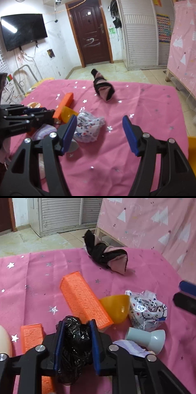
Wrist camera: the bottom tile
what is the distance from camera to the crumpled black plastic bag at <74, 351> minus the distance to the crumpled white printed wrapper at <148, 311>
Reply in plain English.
Depth difference is -5.6 cm.
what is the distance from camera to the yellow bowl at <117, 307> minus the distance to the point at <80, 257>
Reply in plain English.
Depth difference is -9.6 cm.
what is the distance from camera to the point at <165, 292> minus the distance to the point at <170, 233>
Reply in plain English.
Depth difference is -75.5 cm.
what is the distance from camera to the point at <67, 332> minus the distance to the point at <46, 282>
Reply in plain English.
Depth difference is -7.8 cm.
